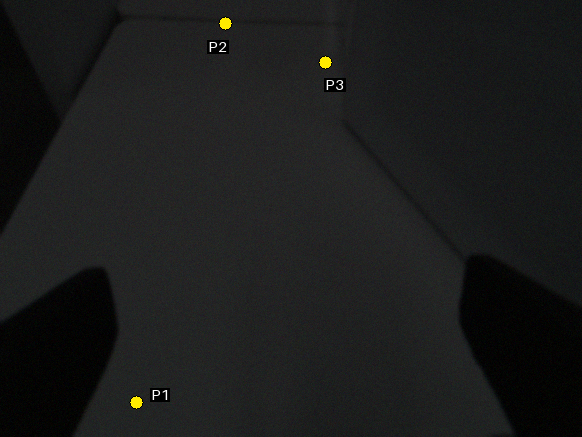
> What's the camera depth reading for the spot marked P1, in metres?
0.335
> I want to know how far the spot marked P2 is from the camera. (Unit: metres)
0.705
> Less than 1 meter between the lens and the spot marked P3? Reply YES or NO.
YES.
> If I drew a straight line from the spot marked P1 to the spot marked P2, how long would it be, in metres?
0.563
